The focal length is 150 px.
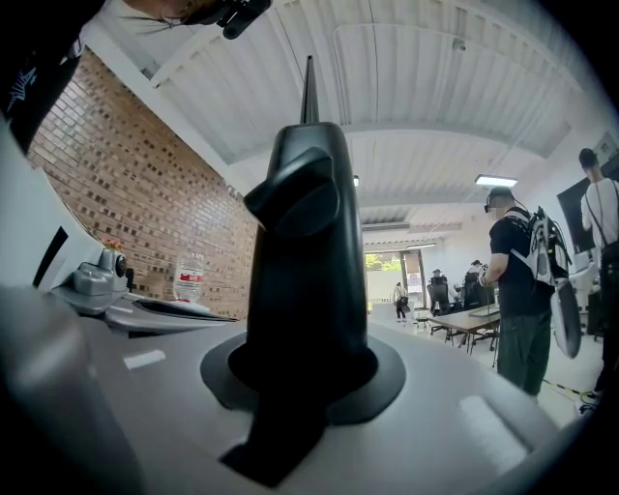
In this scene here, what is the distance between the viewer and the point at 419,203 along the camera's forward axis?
89.74 inches

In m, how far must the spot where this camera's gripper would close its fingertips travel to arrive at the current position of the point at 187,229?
1.522

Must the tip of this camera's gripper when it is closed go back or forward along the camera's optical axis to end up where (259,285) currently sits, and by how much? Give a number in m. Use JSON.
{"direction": "back", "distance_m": 0.048}

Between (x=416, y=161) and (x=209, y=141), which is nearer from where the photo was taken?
(x=209, y=141)

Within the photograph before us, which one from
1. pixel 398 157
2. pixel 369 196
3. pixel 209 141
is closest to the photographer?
pixel 209 141

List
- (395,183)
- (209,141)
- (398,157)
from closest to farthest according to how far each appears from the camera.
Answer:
(209,141) < (398,157) < (395,183)

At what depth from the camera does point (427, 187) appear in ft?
6.771

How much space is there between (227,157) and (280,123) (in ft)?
2.887

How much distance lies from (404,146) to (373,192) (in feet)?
3.354

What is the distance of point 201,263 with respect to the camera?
1026 mm

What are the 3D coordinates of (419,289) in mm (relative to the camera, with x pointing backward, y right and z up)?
(-3660, 3319, -1383)

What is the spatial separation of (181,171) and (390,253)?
4.813 meters

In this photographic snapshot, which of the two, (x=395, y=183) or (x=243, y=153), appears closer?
(x=243, y=153)

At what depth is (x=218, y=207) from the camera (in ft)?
4.925

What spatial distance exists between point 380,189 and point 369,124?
1.297m

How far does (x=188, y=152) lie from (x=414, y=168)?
113.03 inches

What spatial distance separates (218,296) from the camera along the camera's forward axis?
4.665 feet

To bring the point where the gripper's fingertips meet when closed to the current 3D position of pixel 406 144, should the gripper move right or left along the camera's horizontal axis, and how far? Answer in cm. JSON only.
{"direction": "right", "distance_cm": 123.5}

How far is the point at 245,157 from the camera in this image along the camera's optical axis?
157.5cm

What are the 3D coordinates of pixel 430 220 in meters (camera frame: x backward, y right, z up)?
(-3.094, 3.149, 0.586)

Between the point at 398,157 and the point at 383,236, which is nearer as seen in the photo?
the point at 398,157

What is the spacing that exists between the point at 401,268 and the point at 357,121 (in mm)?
4015

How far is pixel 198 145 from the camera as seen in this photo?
1.159m

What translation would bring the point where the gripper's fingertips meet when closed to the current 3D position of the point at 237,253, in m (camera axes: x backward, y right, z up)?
(-1.682, -0.922, -0.080)

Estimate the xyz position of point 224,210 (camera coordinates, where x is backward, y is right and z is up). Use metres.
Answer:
(-1.607, -1.017, 0.405)

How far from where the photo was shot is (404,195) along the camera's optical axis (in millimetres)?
2383

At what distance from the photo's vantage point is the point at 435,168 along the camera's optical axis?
1657 mm
